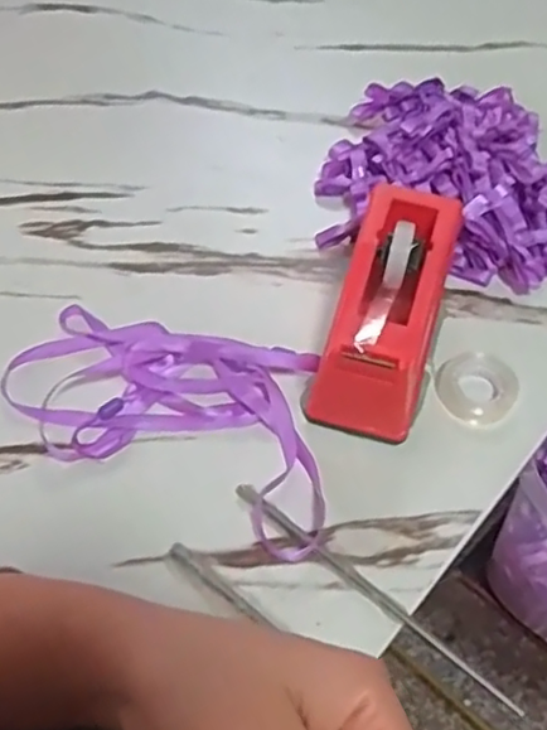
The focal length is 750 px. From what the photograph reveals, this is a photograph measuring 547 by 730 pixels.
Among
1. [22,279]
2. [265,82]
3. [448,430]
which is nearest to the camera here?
[448,430]

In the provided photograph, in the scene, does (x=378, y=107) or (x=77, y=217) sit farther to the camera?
(x=378, y=107)

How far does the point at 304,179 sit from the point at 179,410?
22.8cm

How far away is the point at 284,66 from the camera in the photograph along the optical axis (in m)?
0.707

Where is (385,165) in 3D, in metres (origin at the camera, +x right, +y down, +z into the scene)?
(0.084, -0.148, 0.562)

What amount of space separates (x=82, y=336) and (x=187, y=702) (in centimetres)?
30.2

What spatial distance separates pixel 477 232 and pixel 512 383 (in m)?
0.119

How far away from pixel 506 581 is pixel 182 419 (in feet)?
1.510

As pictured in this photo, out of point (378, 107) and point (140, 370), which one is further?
point (378, 107)

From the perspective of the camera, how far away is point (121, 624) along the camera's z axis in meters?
0.243

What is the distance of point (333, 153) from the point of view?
59.4 centimetres

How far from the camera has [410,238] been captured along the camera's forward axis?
44.1cm

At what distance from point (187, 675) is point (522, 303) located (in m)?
0.375

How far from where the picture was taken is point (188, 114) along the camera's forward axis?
0.638 meters

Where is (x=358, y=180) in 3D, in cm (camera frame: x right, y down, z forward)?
(6.3, -13.6, 55.8)

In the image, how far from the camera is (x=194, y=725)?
0.222m

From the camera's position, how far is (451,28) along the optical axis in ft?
2.536

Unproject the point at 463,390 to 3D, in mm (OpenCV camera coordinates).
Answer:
(120, 16, 466)

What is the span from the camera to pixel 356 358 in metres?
0.398

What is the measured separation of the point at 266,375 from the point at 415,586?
153mm

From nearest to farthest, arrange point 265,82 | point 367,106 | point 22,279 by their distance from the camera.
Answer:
point 22,279, point 367,106, point 265,82

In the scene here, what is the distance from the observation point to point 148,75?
70.2 cm
